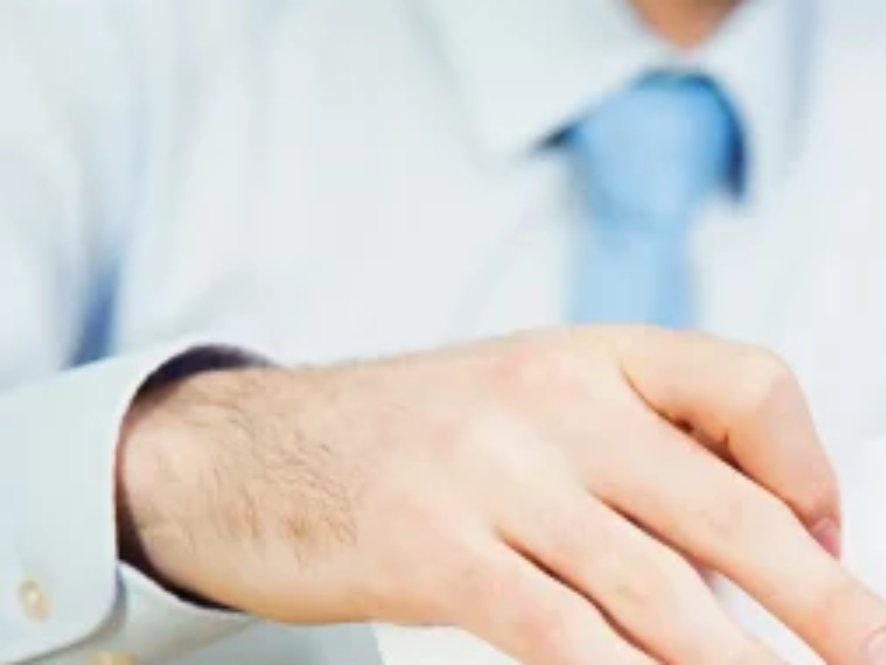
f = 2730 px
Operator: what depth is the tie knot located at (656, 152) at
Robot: 817 mm from the camera.
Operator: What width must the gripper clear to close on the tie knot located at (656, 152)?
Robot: 43 mm, roughly.
